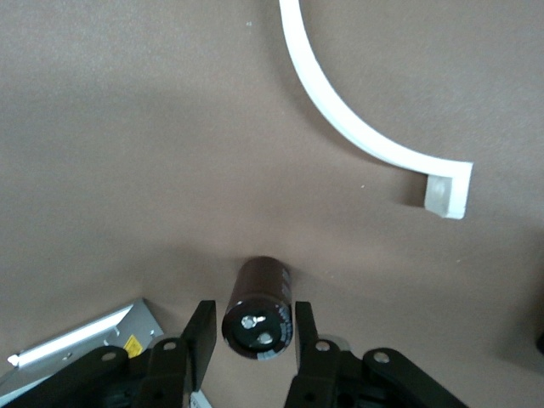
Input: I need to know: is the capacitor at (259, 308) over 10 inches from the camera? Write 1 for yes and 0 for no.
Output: 0
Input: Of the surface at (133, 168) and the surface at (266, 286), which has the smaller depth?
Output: the surface at (266, 286)
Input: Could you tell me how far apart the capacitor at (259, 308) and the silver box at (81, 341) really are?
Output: 4.4 inches
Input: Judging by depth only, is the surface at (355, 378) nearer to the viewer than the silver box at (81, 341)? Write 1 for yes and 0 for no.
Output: 1
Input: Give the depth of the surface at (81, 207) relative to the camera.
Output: 6.8 inches
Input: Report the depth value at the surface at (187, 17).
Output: 5.8 inches
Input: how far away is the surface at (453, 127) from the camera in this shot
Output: 6.1 inches
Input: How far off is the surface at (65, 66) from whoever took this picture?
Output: 6.1 inches
